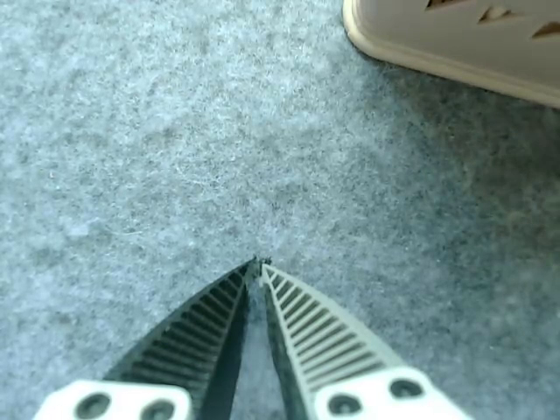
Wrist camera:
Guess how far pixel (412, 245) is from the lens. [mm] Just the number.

136

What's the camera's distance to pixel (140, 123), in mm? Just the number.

147

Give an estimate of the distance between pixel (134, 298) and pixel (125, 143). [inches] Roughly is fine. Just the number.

2

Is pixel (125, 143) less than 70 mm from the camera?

no

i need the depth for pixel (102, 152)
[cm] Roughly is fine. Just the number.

15

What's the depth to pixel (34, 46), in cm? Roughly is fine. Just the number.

15

